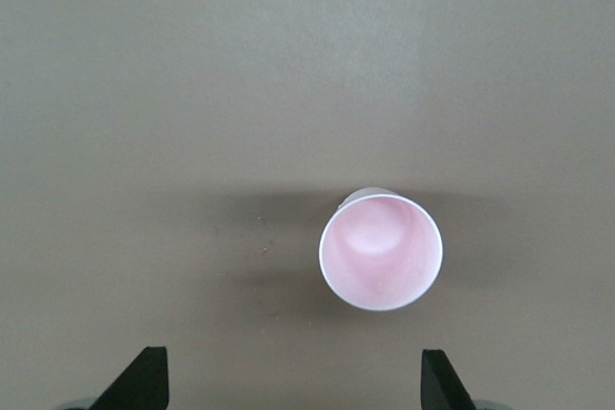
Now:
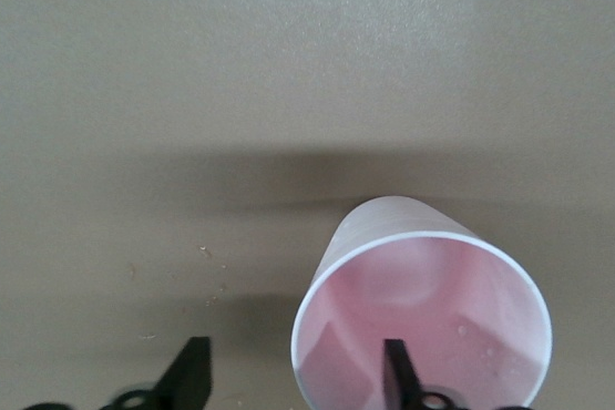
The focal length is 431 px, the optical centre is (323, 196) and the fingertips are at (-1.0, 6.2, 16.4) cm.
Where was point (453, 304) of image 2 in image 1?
[406, 247]
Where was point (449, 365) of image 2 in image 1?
[399, 277]
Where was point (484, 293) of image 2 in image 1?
[419, 237]
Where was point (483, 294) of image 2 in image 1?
[419, 238]
